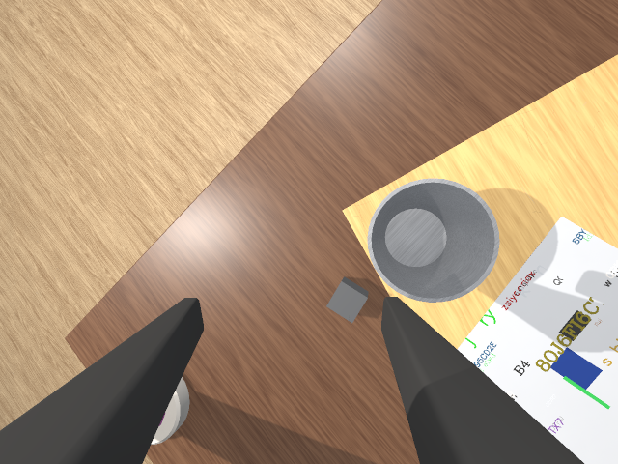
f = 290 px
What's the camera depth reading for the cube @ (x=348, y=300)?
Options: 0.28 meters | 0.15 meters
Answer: 0.28 meters
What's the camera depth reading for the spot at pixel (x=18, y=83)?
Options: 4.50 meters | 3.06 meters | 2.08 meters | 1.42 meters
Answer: 1.42 meters
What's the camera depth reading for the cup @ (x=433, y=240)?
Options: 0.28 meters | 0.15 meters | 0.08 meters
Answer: 0.28 meters
